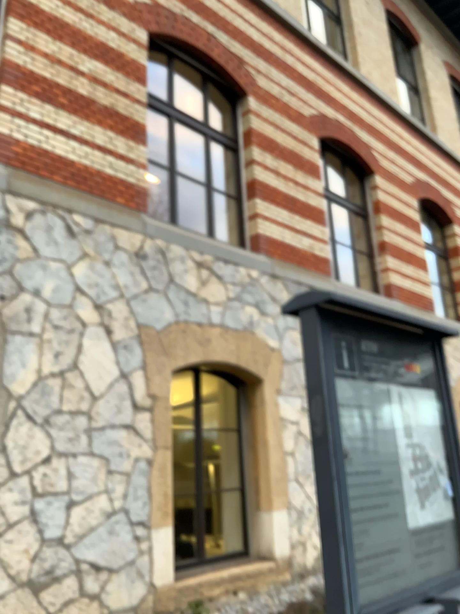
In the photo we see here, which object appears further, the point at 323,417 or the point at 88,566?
the point at 88,566

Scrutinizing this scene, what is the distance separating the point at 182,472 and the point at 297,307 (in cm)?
334

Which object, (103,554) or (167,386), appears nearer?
(103,554)

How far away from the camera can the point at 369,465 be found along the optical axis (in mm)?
2035

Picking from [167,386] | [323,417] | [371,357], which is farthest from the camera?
[167,386]

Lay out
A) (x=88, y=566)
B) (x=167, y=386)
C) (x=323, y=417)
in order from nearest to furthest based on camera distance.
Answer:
(x=323, y=417), (x=88, y=566), (x=167, y=386)

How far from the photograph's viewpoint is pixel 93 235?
185 inches

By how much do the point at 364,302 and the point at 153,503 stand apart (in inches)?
121

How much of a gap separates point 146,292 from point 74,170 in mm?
1321

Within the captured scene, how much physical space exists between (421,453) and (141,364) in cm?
292

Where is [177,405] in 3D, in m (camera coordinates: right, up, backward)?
(-0.49, -0.99, -4.90)

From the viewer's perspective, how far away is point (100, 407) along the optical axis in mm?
4340

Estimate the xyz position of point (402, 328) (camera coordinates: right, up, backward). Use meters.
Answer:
(0.82, -0.13, -2.45)

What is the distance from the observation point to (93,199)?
483cm

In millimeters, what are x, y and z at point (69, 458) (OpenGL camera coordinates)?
(-1240, -1224, -4039)

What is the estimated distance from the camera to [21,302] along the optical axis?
4.06 meters

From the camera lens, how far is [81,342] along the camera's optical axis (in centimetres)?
434

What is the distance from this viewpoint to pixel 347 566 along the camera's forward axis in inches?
70.2

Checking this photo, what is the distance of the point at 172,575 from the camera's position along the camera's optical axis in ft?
14.6

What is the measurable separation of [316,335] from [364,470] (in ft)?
1.81

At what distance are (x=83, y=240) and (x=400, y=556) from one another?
3.58m

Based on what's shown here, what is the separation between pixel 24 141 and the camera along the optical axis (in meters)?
4.61
